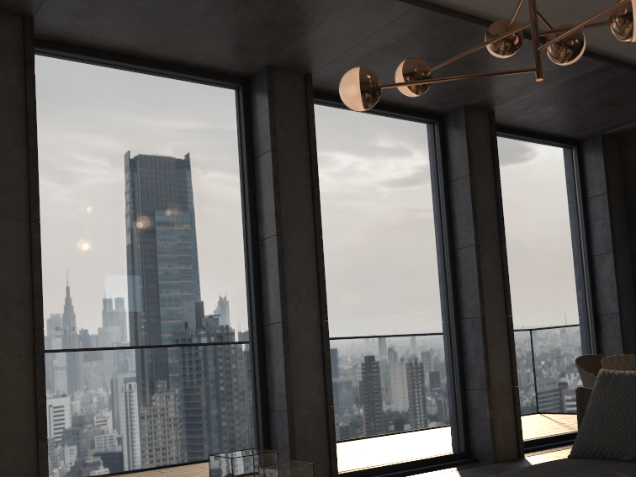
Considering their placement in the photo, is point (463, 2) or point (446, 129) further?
point (446, 129)

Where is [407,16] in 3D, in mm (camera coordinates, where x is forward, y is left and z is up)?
(4711, -558, 1370)

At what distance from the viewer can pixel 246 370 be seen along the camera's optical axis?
514cm

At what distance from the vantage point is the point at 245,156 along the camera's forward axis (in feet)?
17.8

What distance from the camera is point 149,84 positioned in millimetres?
5139

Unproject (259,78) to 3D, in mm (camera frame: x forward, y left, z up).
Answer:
(5400, 410, 1125)

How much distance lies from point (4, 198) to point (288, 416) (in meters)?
2.19

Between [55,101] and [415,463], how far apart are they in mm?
3685

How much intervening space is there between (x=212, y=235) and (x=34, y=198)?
1260mm

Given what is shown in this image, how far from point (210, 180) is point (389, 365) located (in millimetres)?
2005

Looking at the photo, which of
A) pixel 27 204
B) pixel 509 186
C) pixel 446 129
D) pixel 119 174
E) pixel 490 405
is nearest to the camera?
pixel 27 204

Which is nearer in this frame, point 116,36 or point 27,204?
point 27,204

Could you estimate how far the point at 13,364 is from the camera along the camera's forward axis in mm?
4087

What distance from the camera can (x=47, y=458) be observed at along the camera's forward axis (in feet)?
13.3

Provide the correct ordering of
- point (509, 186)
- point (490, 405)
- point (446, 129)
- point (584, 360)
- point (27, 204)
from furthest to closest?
point (509, 186) > point (446, 129) > point (490, 405) > point (584, 360) > point (27, 204)

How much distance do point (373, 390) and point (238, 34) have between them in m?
2.77

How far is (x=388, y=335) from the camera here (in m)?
5.88

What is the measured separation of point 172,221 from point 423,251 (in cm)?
222

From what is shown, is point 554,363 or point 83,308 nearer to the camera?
point 83,308

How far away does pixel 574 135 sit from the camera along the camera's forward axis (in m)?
7.42

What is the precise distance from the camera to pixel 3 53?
4.38 m

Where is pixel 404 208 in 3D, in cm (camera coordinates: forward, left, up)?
(620, -72, 25)

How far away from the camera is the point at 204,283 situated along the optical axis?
5.09 metres
